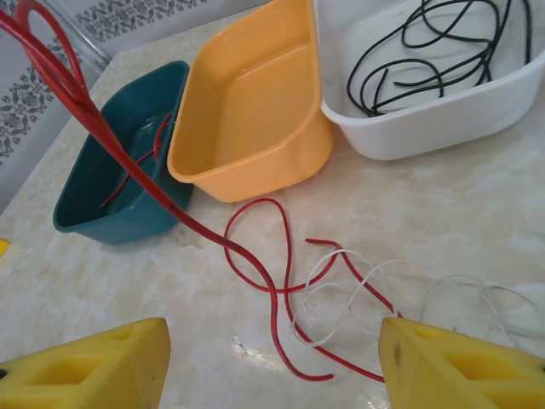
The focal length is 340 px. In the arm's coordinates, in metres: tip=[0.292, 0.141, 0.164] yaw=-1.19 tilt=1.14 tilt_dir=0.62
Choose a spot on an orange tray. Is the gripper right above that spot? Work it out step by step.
Orange tray: at (247, 111)
Going straight down, the gripper lands at: (389, 396)
Offset right in the picture ≈ -0.106 m
Offset up in the picture ≈ 0.316 m
Picture right, in the arm's axes = (cos(yaw), sin(yaw)) = (cos(-1.19), sin(-1.19)) = (0.372, -0.928)
Picture up, in the arm's axes = (-sin(yaw), cos(yaw)) = (0.928, 0.372)
Move = offset right × picture right + offset up × picture up = -0.106 × (0.372, -0.928) + 0.316 × (0.928, 0.372) = (0.254, 0.216) m
Target = tip + move = (0.292, 0.141) + (0.254, 0.216) = (0.546, 0.357) m
Distance to move = √(0.254² + 0.216²) = 0.333 m
Lined up (within 0.02 m)? 0.333 ≥ 0.02, so no
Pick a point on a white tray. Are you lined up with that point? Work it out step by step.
White tray: at (409, 136)
Going straight down, the gripper lands at: (389, 396)
Offset right in the picture ≈ 0.055 m
Offset up in the picture ≈ 0.162 m
Picture right, in the arm's axes = (cos(yaw), sin(yaw)) = (cos(-1.19), sin(-1.19)) = (0.372, -0.928)
Picture up, in the arm's axes = (-sin(yaw), cos(yaw)) = (0.928, 0.372)
Move = offset right × picture right + offset up × picture up = 0.055 × (0.372, -0.928) + 0.162 × (0.928, 0.372) = (0.171, 0.009) m
Target = tip + move = (0.292, 0.141) + (0.171, 0.009) = (0.463, 0.150) m
Distance to move = √(0.171² + 0.009²) = 0.171 m
Lined up (within 0.02 m)? 0.171 ≥ 0.02, so no
